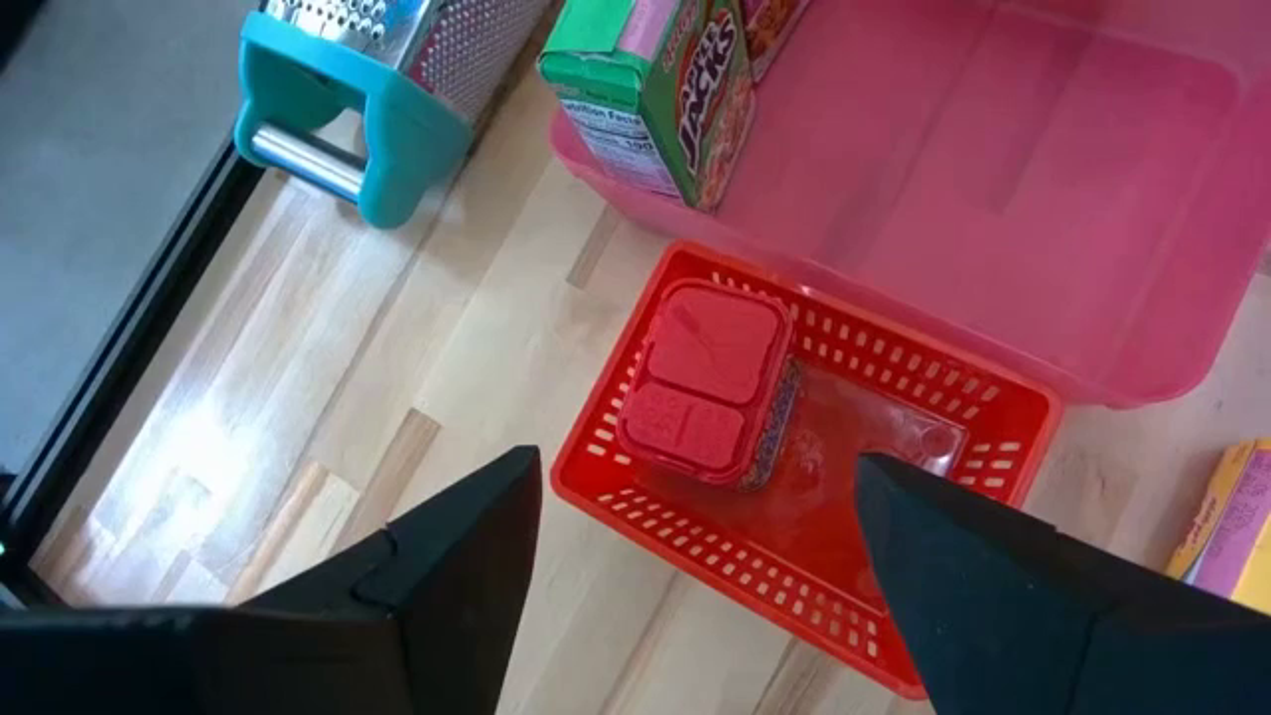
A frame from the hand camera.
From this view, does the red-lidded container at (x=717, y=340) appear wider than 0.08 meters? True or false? false
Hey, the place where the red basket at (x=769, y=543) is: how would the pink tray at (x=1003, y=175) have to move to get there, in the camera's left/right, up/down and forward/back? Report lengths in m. left by 0.108 meters, down by 0.162 meters and back by 0.010 meters
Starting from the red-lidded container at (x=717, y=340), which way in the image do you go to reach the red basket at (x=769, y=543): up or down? down
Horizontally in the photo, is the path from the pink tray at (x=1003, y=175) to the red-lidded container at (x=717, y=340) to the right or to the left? left
